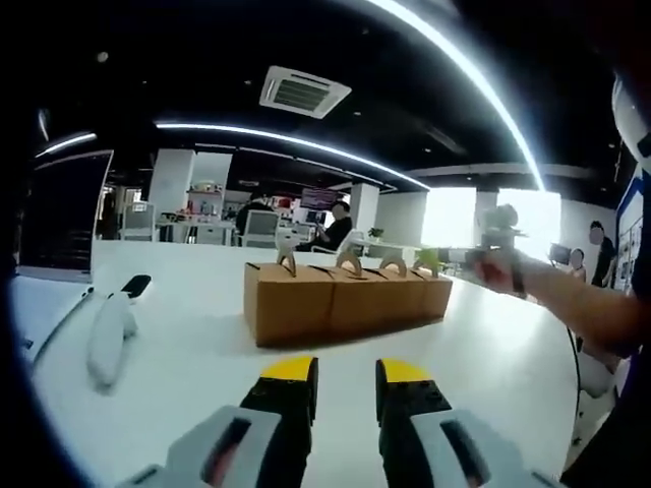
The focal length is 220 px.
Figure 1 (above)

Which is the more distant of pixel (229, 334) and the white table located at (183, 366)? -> That would be pixel (229, 334).
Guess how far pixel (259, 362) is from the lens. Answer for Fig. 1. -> Close to 199 mm.
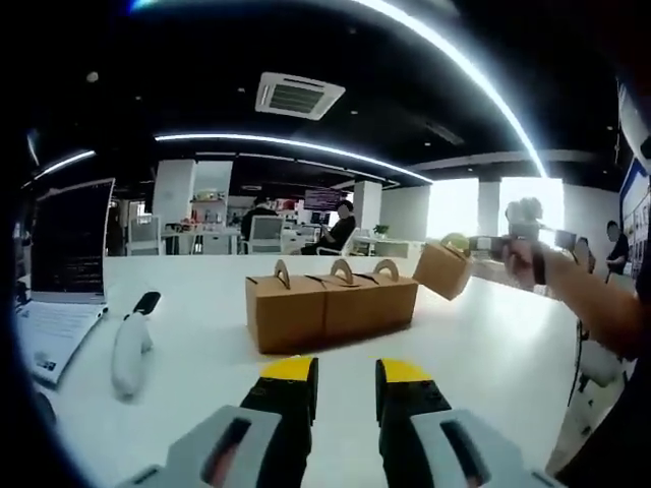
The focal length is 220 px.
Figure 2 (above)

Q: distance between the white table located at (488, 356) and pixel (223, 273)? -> roughly 726 mm
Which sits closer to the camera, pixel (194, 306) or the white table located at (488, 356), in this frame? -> Looks like the white table located at (488, 356).
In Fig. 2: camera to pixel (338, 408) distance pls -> Around 176 mm.
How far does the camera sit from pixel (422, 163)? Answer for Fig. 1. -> Its depth is about 4068 mm.
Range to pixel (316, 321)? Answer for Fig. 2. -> Depth: 289 mm.
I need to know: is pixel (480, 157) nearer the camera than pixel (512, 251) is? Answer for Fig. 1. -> No.
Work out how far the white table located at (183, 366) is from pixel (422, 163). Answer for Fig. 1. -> Estimated: 4894 mm.
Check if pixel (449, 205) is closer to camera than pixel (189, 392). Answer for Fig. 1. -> No.
